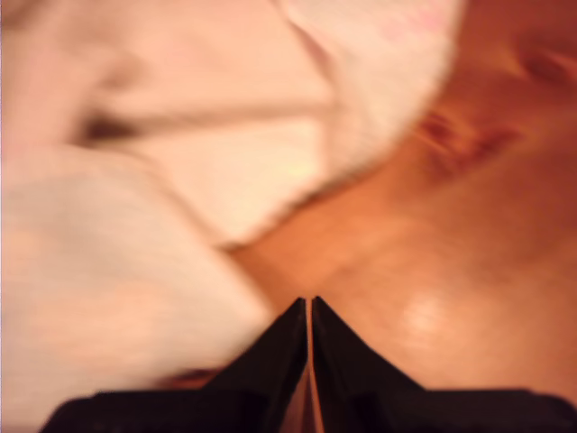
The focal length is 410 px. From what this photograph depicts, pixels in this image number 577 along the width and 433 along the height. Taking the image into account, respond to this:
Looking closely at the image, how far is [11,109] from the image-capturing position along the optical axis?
0.151 metres

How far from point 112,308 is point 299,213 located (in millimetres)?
75

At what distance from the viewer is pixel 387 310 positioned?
149 mm

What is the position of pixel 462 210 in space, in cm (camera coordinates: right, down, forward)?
(6.6, -0.6, 16.6)

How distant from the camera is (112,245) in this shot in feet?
0.439

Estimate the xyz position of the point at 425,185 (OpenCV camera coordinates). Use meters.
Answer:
(0.053, -0.016, 0.171)

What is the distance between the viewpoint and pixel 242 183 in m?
0.163

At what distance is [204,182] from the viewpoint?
0.539 ft

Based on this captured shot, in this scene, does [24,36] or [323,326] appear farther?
[24,36]

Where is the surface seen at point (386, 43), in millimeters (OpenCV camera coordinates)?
(40, -84, 189)

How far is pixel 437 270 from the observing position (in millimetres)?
156

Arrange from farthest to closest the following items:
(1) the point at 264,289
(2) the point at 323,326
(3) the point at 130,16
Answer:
(3) the point at 130,16 > (1) the point at 264,289 > (2) the point at 323,326

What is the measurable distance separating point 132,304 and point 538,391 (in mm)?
138

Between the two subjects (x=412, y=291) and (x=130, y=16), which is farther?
(x=130, y=16)

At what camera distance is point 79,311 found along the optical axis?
0.410 ft

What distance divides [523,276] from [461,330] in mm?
34

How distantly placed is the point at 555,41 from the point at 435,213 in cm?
12.1

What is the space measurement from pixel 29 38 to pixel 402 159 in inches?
6.43

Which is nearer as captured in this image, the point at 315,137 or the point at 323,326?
the point at 323,326

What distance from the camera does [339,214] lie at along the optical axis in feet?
0.537

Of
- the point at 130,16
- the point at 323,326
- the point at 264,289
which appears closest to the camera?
the point at 323,326

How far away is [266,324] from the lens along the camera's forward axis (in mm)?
136

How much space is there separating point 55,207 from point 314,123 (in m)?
0.100
